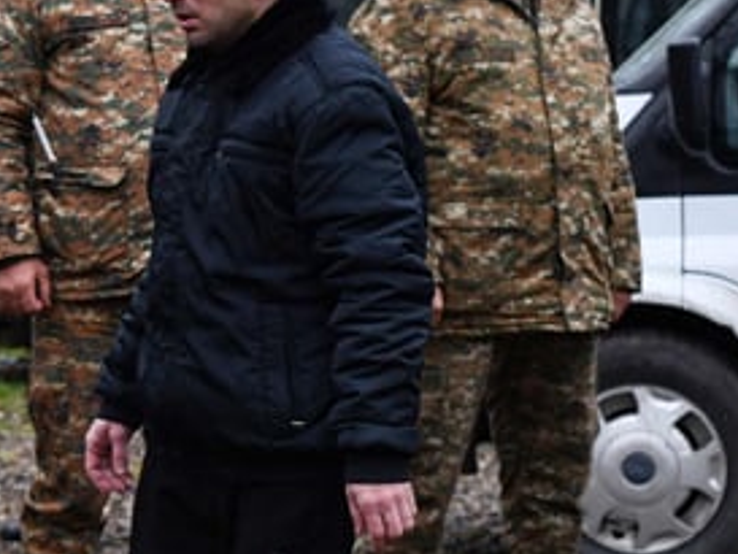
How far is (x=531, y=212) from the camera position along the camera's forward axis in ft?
19.7

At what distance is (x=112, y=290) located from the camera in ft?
18.2

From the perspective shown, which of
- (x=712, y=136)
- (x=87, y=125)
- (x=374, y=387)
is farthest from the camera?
(x=712, y=136)

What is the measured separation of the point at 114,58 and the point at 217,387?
166 cm

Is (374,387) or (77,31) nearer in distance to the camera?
(374,387)

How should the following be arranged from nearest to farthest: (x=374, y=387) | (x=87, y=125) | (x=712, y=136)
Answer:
1. (x=374, y=387)
2. (x=87, y=125)
3. (x=712, y=136)

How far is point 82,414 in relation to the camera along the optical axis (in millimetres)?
5575

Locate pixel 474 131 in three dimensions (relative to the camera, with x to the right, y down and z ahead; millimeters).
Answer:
(250, -346, 6039)

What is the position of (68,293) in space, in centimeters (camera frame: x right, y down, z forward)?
(-66, 4, 558)

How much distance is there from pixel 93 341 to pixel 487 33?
1.22 meters

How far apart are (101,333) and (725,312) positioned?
2744mm

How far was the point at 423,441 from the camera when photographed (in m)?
5.99

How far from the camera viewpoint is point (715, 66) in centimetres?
782

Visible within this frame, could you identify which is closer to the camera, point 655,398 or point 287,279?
point 287,279

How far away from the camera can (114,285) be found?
218 inches

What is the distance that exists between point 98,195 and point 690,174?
275cm

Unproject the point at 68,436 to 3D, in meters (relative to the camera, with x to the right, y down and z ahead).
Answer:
(-0.66, 0.35, 5.60)

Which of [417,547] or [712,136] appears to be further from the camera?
[712,136]

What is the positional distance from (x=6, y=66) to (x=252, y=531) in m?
1.84

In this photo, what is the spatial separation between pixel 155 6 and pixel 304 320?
1.70 metres

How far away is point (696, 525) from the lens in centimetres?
784

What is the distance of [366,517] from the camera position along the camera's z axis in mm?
4001

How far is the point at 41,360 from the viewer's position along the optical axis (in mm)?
5629
